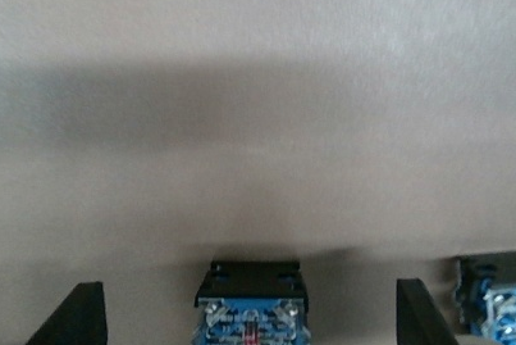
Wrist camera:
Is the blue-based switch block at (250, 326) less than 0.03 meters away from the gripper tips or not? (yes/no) Yes
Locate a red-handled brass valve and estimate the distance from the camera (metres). I can't tell, because I don't see any red-handled brass valve.
